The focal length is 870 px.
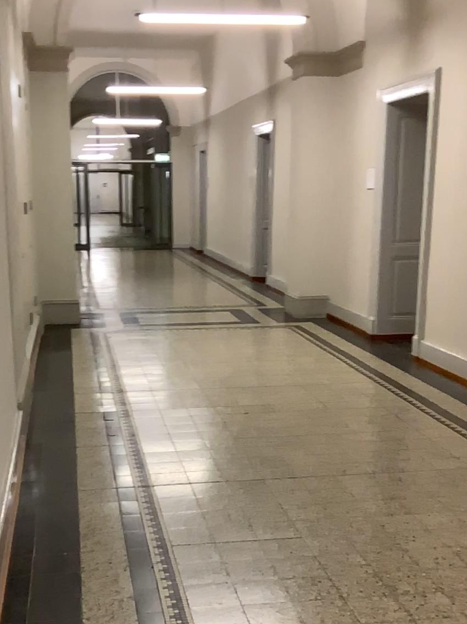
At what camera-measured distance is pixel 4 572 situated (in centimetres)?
347

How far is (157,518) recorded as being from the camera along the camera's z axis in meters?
4.08

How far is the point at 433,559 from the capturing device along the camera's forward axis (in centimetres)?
366

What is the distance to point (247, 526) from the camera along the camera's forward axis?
401 centimetres

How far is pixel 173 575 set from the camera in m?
3.47

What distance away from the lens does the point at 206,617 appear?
314cm
